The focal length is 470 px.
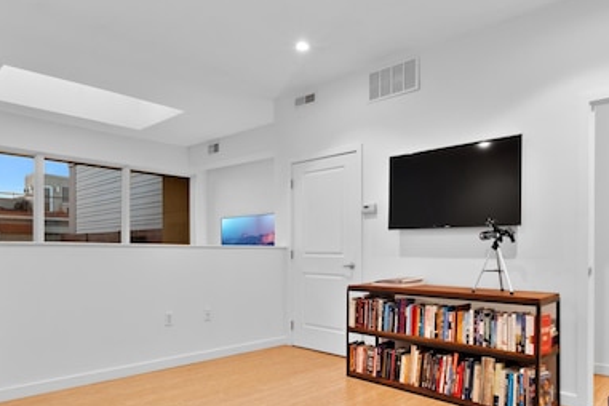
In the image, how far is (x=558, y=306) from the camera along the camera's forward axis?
315 cm

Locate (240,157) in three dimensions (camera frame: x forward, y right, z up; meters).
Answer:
(7.01, -0.94, 0.64)

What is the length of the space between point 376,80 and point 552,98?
1568 millimetres

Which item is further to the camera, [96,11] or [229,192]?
[229,192]

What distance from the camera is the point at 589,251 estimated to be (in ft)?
10.2

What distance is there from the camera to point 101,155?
22.7 feet

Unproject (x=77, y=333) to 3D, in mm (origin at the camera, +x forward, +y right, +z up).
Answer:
(3530, -1751, -1012)

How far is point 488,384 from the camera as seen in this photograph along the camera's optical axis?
296cm

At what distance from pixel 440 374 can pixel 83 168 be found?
19.2ft

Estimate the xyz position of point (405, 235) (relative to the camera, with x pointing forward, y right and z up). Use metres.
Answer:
(4.07, 0.88, -0.30)

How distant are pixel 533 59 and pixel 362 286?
207 centimetres

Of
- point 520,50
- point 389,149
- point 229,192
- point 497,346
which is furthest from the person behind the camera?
point 229,192

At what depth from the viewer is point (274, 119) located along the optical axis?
603 centimetres

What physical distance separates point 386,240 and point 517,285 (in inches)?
47.5

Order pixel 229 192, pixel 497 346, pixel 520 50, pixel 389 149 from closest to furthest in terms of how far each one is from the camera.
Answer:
1. pixel 497 346
2. pixel 520 50
3. pixel 389 149
4. pixel 229 192

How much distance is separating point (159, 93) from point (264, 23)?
211cm

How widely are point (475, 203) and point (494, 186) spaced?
0.19m

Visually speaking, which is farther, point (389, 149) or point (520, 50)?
point (389, 149)

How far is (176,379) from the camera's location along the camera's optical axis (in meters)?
3.67

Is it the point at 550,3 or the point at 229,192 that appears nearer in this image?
the point at 550,3

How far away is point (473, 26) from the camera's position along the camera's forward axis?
3759 mm

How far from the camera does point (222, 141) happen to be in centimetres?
732

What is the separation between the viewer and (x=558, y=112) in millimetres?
3304
